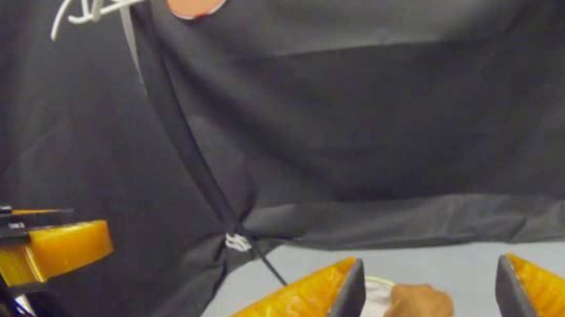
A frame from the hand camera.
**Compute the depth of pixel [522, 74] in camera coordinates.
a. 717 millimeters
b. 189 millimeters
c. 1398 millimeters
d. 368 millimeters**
a

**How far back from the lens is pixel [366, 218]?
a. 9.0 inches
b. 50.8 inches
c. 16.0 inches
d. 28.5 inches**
b

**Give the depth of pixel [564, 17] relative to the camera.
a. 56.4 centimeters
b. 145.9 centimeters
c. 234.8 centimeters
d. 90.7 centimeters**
a

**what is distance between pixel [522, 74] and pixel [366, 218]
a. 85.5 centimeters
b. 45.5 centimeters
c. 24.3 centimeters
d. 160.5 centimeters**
a

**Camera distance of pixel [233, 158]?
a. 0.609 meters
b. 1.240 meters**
b

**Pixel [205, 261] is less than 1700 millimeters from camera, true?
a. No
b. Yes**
b

